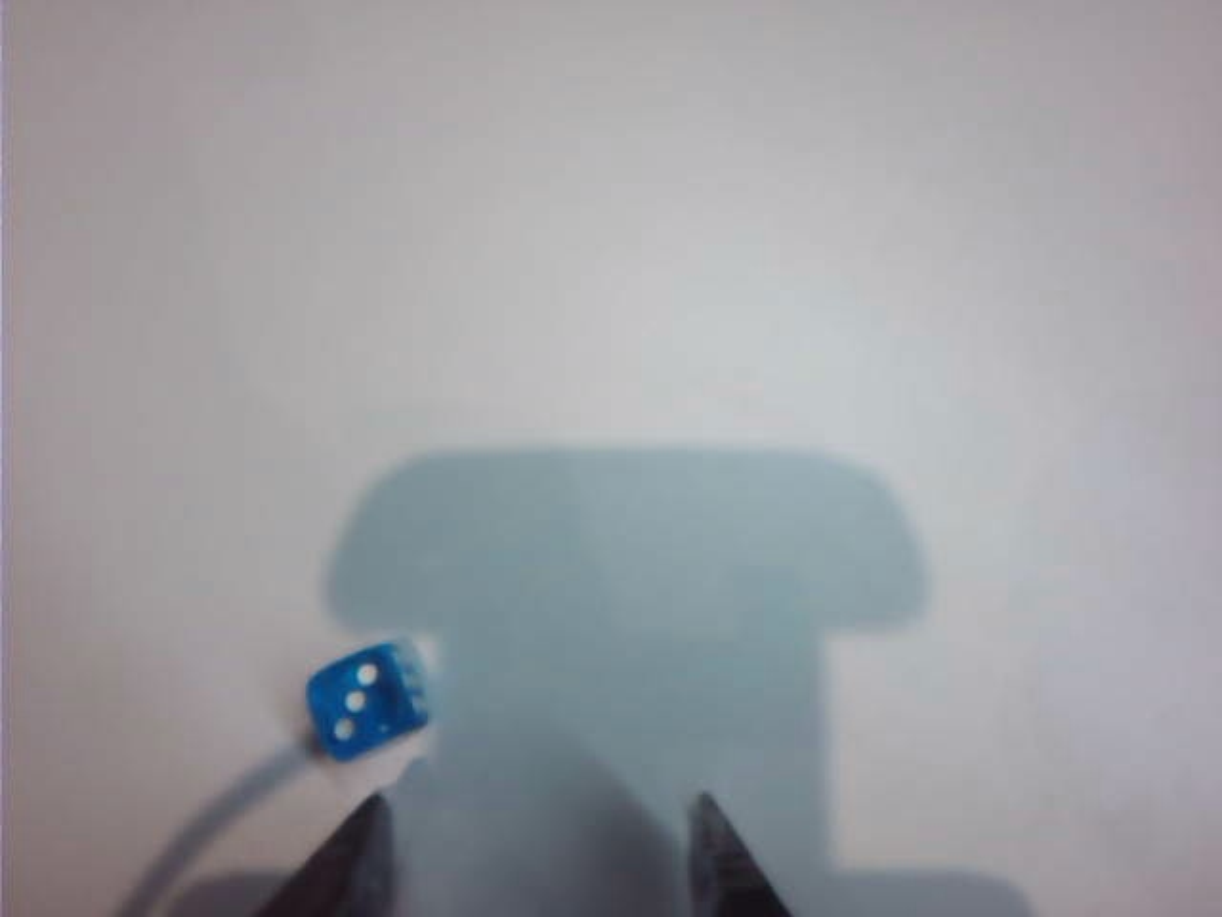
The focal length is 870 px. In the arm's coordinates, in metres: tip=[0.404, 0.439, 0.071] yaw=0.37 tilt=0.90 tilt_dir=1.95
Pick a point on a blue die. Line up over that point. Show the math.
Blue die: pixel (367, 698)
Where the gripper would land: (556, 790)
Error right in the image ≈ -0.023 m
Error up in the image ≈ 0.010 m
Image right, in the arm's axes = (cos(yaw), sin(yaw)) = (cos(0.37), sin(0.37)) = (0.932, 0.362)
Image up, in the arm's axes = (-sin(yaw), cos(yaw)) = (-0.362, 0.932)
Move = error right · image right + error up · image up = -0.023 · (0.932, 0.362) + 0.010 · (-0.362, 0.932) = (-0.025, 0.001) m
Target = tip + move = (0.404, 0.439) + (-0.025, 0.001) = (0.379, 0.440) m
Distance to move = √((-0.025)² + 0.001²) = 0.025 m
Already lined up (within 0.02 m)? 0.025 ≥ 0.02, so no
